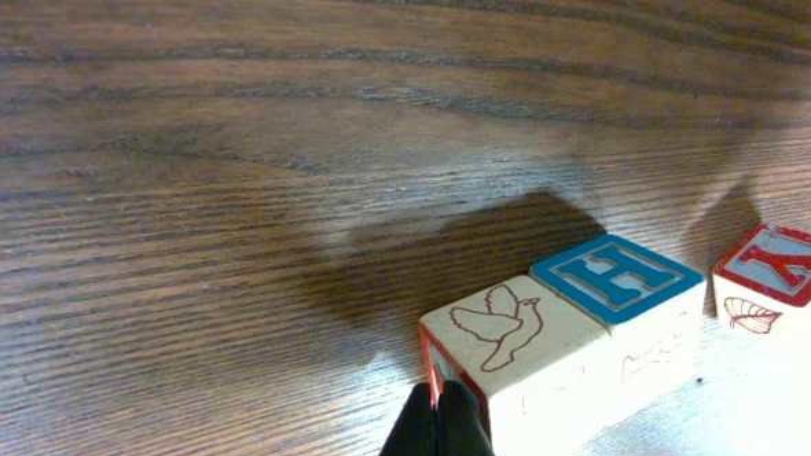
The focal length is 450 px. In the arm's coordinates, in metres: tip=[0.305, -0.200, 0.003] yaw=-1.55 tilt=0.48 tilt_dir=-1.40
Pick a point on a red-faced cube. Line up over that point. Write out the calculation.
Red-faced cube: at (786, 276)
Going straight down, the gripper lands at: (407, 365)
Offset right in the image ≈ 0.126 m
Offset up in the image ≈ 0.005 m
Image right, in the arm's axes = (cos(yaw), sin(yaw)) = (cos(-1.55), sin(-1.55)) = (0.021, -1.000)
Image up, in the arm's axes = (-sin(yaw), cos(yaw)) = (1.000, 0.021)
Move = offset right × image right + offset up × image up = 0.126 × (0.021, -1.000) + 0.005 × (1.000, 0.021) = (0.008, -0.126) m
Goal = tip + move = (0.305, -0.200) + (0.008, -0.126) = (0.313, -0.326) m
Distance to move = √(0.008² + (-0.126)²) = 0.126 m
Lined up to begin with (within 0.02 m)? 0.126 ≥ 0.02, so no
